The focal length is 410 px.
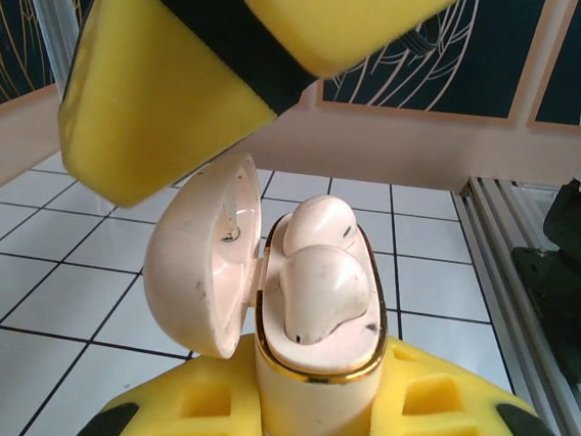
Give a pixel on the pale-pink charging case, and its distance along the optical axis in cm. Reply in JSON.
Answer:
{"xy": [320, 375], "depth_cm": 5.8}

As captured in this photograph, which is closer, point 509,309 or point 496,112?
point 509,309

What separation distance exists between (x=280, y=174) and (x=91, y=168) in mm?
625

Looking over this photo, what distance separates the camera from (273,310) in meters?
0.07

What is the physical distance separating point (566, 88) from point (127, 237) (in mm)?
688

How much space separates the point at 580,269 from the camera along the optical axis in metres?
0.40

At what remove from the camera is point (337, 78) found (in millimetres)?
669

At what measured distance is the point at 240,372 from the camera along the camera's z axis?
71 mm

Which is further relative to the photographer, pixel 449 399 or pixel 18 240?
pixel 18 240

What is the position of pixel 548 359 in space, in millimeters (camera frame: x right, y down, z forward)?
(255, 140, 390)

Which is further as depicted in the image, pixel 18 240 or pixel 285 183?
pixel 285 183

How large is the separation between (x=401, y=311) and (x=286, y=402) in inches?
15.88

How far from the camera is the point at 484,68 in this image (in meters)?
0.62

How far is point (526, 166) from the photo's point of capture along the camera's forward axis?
688mm

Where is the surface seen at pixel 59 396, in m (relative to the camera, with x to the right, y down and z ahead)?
(-0.196, 0.152, 0.348)

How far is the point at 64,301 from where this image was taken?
440mm

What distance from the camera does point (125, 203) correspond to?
3.18 inches

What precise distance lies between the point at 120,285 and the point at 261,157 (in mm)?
382
